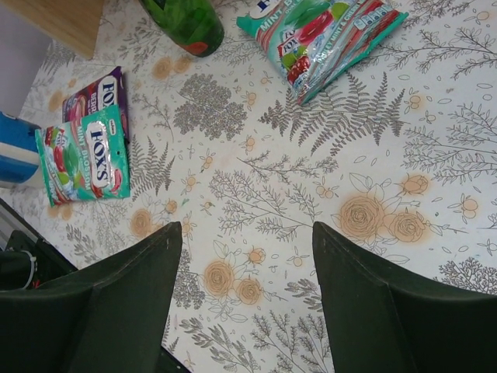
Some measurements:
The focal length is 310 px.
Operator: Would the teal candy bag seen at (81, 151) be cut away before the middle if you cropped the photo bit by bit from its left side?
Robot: Yes
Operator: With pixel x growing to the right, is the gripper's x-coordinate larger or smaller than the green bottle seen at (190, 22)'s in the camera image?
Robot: Larger
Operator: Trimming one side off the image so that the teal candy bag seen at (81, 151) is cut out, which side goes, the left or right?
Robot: Left
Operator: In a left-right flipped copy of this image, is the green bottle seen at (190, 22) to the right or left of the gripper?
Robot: Right
